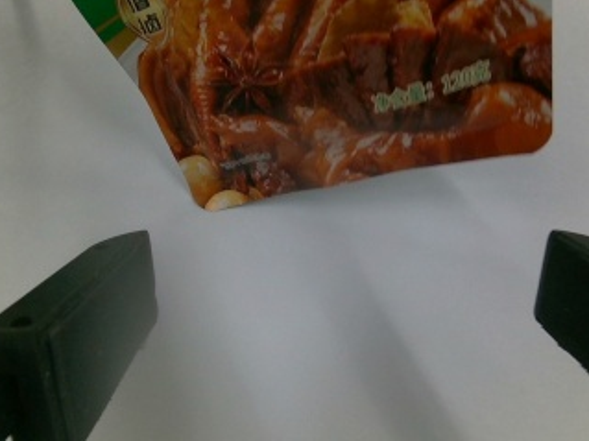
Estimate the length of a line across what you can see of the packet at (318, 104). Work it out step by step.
True size ~ 15.3 cm
Opposite edges: (150, 104), (551, 104)
Size in the image = 551 - 150 = 401 px
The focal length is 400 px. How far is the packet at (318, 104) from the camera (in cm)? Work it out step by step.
Depth = focal length * true size / size in the image = 400 * 15.3 / 401 = 15.3 cm
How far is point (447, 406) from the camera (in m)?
0.154
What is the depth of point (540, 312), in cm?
9.1
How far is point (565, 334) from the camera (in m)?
0.084
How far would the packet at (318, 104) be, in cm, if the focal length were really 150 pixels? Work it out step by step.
Depth = focal length * true size / size in the image = 150 * 15.3 / 401 = 5.7 cm
